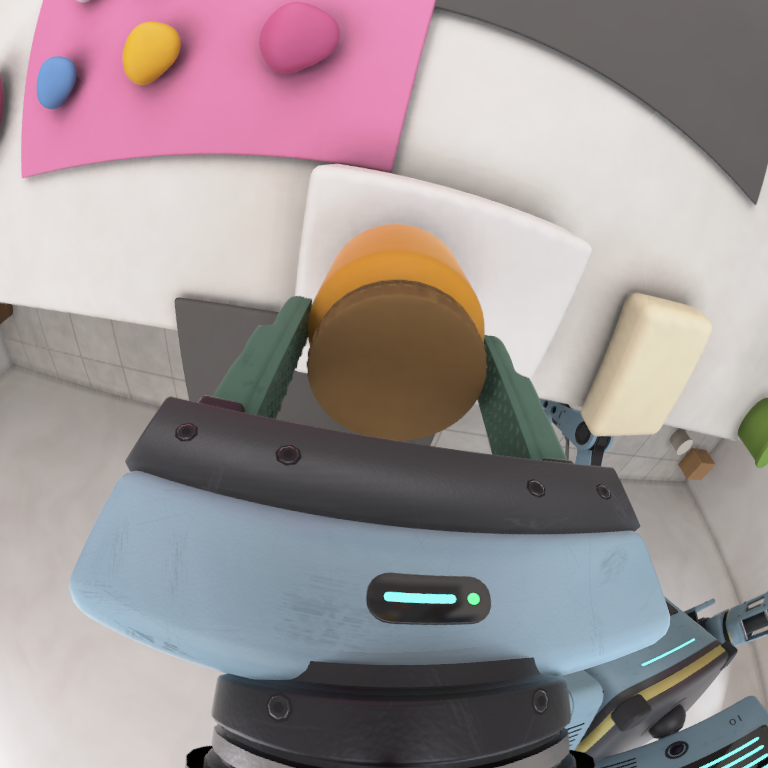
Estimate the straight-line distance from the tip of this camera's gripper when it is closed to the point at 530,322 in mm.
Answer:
134

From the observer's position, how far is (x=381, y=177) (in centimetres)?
18.1

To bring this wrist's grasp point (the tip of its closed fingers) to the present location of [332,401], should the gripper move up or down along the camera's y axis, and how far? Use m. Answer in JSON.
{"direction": "down", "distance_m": 0.029}

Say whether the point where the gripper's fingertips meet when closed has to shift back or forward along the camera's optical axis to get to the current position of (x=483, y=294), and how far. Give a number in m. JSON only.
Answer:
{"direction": "forward", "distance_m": 0.072}

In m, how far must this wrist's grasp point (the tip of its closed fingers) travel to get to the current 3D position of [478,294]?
0.102

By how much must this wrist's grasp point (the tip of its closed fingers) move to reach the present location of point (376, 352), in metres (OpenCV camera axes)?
(-0.007, 0.012, -0.037)

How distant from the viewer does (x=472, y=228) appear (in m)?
0.196

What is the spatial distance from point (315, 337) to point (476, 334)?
5.3 centimetres

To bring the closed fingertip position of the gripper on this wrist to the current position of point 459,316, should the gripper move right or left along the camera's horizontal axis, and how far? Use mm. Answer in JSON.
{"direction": "right", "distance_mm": 19}

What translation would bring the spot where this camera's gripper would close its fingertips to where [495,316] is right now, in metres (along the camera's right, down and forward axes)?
(0.075, -0.026, 0.082)

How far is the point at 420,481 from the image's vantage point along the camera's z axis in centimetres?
6.1

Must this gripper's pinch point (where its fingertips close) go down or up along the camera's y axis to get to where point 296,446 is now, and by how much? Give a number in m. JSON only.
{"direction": "down", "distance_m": 0.034}

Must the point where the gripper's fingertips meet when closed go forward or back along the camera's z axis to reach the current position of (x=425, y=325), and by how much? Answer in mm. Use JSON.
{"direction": "back", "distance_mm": 44}

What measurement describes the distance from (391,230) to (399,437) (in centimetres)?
9.5

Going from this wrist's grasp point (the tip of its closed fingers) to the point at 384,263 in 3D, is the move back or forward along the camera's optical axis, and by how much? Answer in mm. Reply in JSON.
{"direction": "back", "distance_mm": 33}

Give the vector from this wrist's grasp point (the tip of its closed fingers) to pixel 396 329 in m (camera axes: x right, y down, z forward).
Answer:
(-0.001, 0.005, -0.043)

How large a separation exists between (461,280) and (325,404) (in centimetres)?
7.0

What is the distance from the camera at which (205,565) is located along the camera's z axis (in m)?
0.039

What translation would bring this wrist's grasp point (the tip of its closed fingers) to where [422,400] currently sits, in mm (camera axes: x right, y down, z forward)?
(9, 28, -25)

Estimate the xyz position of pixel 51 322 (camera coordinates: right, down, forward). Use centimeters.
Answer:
(-165.5, -30.6, 110.9)
